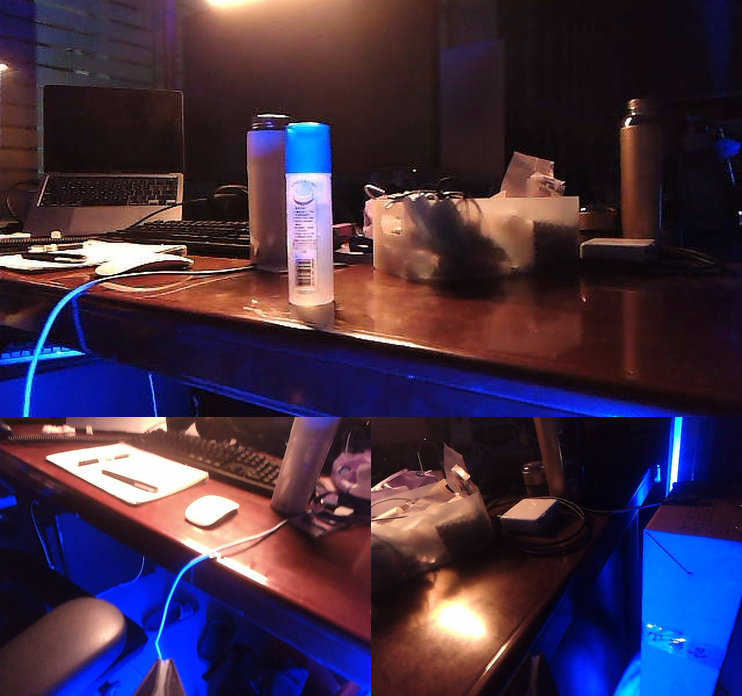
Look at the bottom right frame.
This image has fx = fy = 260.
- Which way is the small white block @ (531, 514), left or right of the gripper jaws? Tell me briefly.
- Should be left.
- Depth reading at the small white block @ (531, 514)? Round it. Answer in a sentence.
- It's roughly 17 inches from the lens.
